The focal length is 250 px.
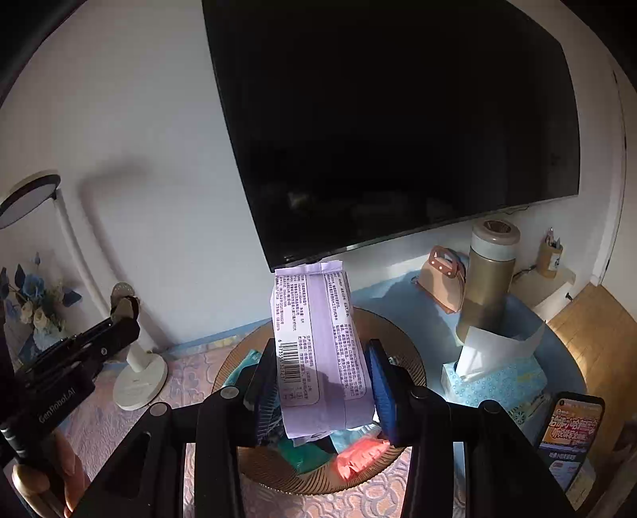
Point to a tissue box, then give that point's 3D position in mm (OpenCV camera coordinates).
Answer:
[494, 383], at (213, 124, 230)

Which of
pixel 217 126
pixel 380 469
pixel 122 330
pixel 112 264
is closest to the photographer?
pixel 122 330

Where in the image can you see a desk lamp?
[36,199]

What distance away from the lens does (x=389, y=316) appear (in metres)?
0.445

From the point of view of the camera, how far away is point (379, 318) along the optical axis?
33.7 centimetres

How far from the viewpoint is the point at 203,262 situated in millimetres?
417

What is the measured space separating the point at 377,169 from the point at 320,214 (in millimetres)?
100

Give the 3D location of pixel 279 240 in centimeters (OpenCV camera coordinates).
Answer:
(-5.6, -5.7, 32.4)

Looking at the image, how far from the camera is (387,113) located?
26.1cm

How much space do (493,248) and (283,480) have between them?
1.158 feet

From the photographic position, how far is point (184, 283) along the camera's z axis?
42.7 cm

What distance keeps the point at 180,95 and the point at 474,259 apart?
1.646ft

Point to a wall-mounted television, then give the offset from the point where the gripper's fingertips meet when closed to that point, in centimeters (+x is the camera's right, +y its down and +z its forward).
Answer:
(398, 120), offset (10.3, -25.5, 13.9)

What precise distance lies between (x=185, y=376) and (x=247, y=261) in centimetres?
25.6

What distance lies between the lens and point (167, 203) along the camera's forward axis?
1.129 feet

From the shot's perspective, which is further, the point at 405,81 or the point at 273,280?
the point at 273,280

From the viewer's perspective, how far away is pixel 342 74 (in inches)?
8.79

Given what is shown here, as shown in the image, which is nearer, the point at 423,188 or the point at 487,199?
the point at 423,188

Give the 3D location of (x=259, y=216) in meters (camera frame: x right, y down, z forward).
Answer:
(-0.080, -0.085, 0.303)

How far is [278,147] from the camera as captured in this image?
10.26 inches
